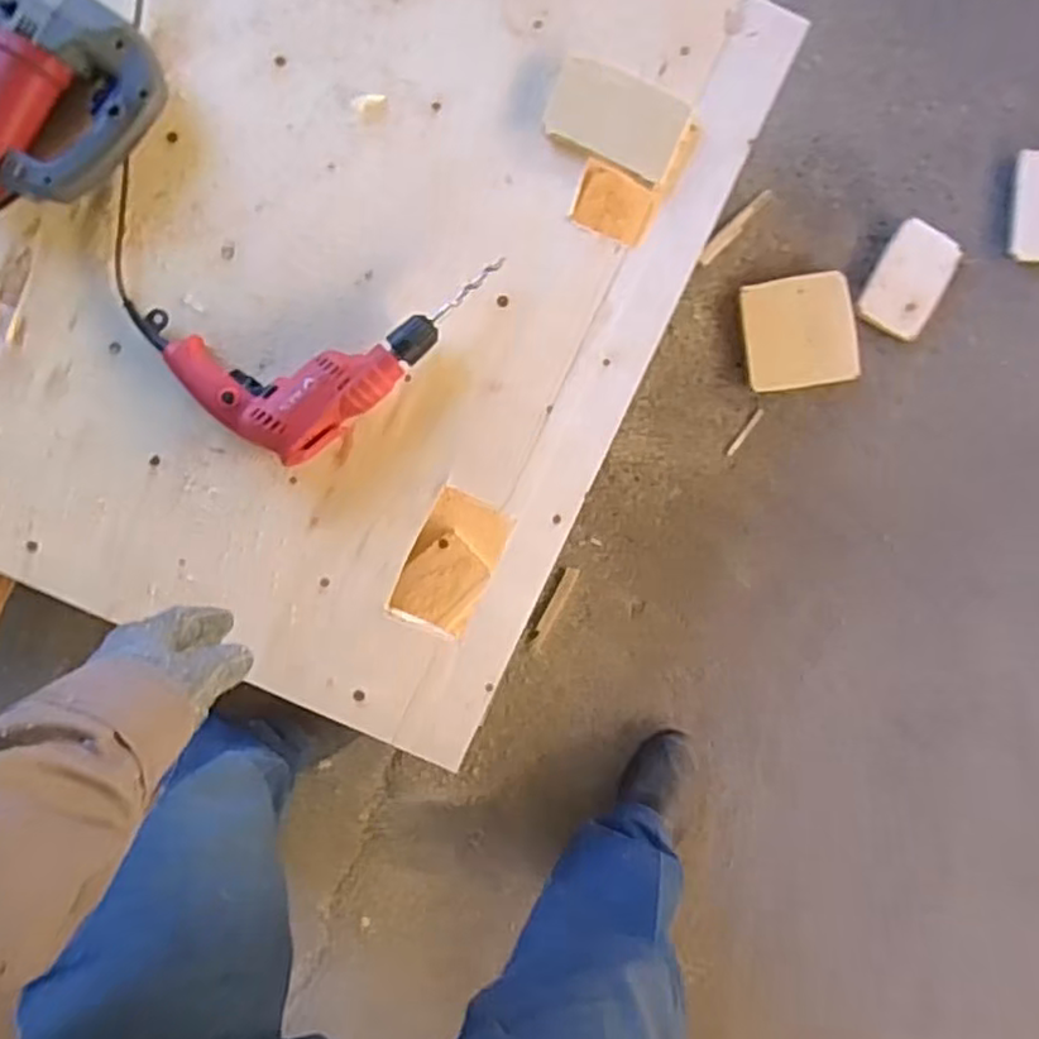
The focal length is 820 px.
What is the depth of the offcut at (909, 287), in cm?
115.1
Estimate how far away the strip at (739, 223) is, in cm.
116.0
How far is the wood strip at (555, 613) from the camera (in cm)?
116.3
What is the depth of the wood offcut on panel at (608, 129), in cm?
90.9
